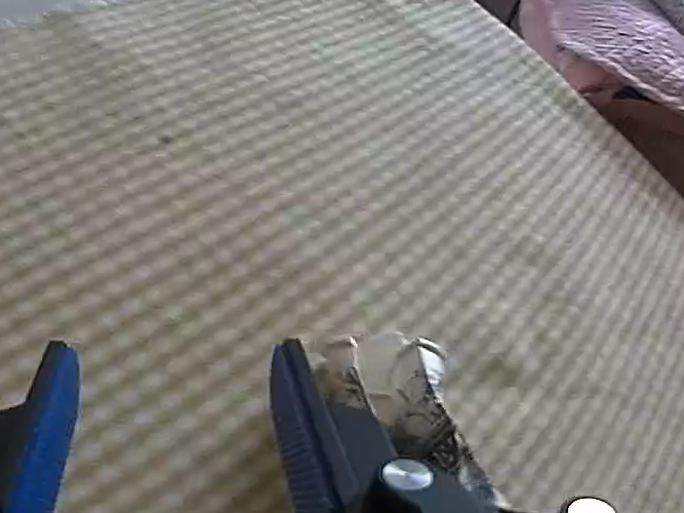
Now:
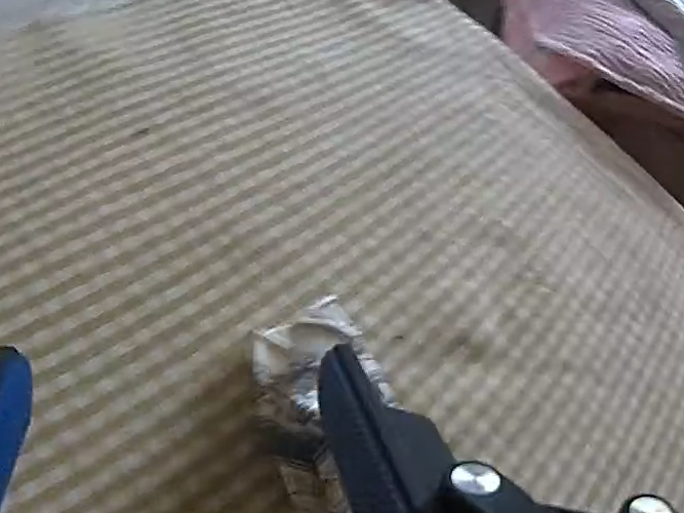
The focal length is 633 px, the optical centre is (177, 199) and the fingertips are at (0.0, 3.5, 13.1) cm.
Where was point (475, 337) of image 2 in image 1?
[509, 361]
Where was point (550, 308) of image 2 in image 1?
[579, 329]
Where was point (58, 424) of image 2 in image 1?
[95, 461]
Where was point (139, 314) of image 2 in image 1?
[174, 340]
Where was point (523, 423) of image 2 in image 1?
[554, 449]
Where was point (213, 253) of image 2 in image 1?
[249, 273]
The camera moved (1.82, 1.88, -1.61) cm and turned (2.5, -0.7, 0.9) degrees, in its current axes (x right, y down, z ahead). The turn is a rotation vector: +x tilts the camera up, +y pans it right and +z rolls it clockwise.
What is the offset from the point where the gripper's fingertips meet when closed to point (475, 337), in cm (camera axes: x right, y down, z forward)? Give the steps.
In image 1: (509, 361)
Lens distortion: too large to triangulate
Depth by eye: about 26.9 cm
Right of the camera: about 14.0 cm
Down from the camera: about 6.5 cm
From the fingertips = (right, down, depth) - fingertips = (14.0, 6.5, 26.9) - (0.0, 3.5, 13.1) = (14.0, 3.0, 13.8) cm
Between the fingers? no
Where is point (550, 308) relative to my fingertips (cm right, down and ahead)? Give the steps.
In image 1: (579, 329)
Lens distortion: too large to triangulate
Depth by eye: about 28.6 cm
Right of the camera: about 19.5 cm
Down from the camera: about 5.7 cm
From the fingertips = (right, down, depth) - fingertips = (19.5, 5.7, 28.6) - (0.0, 3.5, 13.1) = (19.5, 2.2, 15.5) cm
Between the fingers? no
